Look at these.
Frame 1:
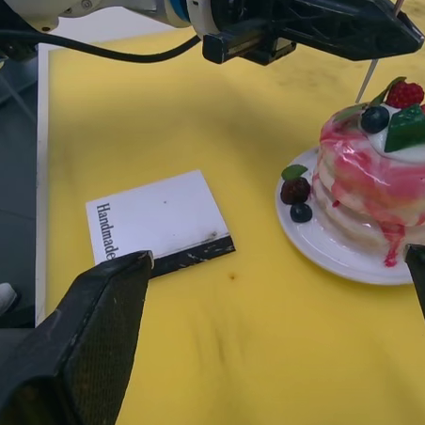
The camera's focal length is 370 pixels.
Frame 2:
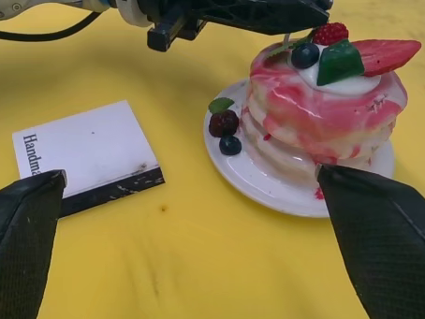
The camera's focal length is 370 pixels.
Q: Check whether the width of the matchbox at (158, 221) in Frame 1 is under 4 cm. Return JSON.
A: {"value": false}
